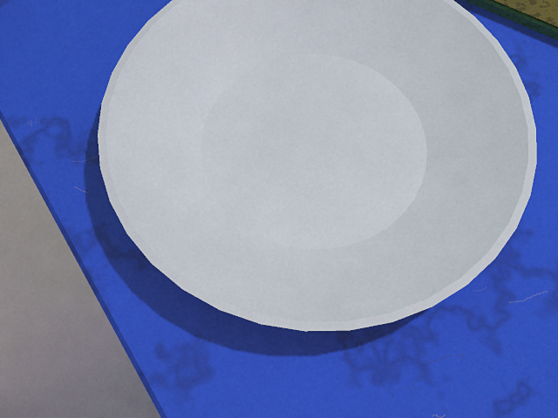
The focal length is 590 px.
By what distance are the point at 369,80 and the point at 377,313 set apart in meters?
0.108

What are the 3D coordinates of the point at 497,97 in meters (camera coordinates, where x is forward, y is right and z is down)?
(0.231, 0.085, -0.044)

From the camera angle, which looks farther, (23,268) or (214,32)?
(23,268)

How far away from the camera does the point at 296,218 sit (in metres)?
0.227

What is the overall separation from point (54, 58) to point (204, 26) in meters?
0.071

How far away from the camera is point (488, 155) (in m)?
0.224

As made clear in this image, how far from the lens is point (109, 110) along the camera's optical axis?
0.732ft

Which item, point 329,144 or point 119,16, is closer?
point 329,144

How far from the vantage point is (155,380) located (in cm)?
20.6

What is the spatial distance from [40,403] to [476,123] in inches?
35.50

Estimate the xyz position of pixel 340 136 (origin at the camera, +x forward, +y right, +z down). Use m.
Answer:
(0.242, 0.025, -0.030)

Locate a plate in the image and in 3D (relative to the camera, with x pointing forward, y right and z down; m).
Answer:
(317,155), at (0.238, 0.016, -0.022)

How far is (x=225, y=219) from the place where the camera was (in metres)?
0.225

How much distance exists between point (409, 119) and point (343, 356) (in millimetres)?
101

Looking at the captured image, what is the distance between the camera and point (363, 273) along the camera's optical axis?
0.210 meters

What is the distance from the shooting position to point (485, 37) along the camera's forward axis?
0.237 meters

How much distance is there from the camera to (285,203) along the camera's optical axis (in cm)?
23.0

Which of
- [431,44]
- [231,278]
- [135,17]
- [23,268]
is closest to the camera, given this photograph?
[231,278]
